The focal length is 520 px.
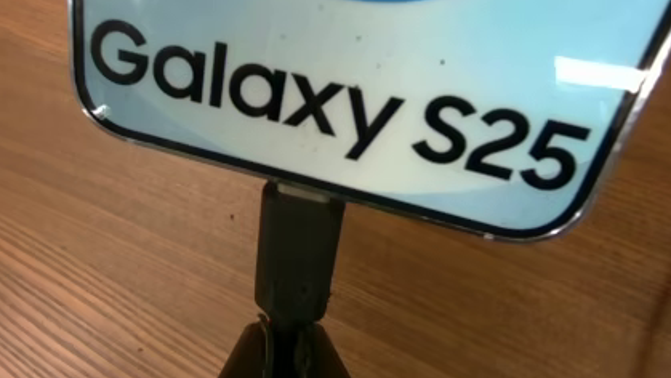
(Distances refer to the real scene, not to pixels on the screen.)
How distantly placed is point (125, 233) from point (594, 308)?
10.50 inches

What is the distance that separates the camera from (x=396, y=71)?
2.54 inches

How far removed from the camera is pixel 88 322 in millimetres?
325

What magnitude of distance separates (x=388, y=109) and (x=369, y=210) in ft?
0.74

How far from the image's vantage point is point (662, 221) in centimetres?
26.0

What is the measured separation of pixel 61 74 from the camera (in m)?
0.35

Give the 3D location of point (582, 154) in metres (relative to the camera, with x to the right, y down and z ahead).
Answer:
(0.030, -0.004, 0.066)

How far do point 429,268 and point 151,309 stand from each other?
0.17 meters

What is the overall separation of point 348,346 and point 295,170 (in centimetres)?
23.2

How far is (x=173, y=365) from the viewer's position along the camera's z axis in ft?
1.01

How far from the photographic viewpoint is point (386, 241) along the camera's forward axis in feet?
0.94

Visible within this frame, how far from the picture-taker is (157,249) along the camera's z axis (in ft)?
1.04

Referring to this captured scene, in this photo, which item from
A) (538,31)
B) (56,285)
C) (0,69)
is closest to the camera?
(538,31)

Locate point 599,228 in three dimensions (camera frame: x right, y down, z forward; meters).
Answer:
(0.127, 0.019, 0.266)

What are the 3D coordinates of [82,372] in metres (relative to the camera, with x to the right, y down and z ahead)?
(-0.161, 0.117, 0.323)

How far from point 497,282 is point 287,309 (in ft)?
0.69

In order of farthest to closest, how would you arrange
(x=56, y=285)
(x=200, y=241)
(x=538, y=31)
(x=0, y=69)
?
(x=0, y=69) > (x=56, y=285) > (x=200, y=241) > (x=538, y=31)

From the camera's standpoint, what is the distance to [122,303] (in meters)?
0.32

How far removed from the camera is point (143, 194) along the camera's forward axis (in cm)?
32.5

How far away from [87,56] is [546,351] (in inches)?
10.17

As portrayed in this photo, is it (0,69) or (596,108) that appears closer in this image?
(596,108)

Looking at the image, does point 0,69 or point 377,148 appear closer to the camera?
point 377,148

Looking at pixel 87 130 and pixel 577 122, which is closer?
pixel 577 122
